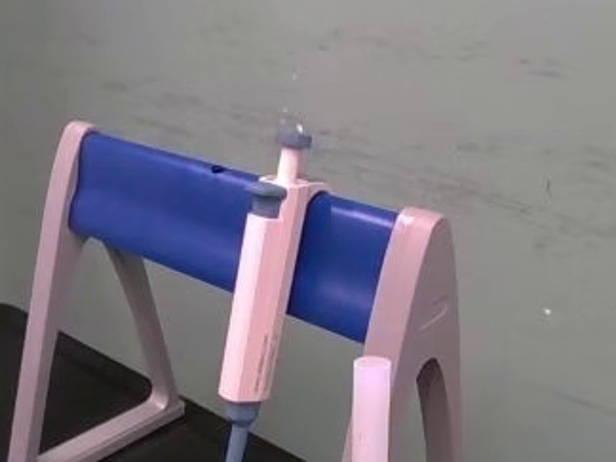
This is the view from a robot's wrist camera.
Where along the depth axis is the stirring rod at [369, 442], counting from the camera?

14.7 cm

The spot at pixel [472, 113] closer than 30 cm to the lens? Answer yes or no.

no

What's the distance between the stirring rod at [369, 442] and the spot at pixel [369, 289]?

23.6 cm

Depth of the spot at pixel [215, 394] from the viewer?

107.3 cm

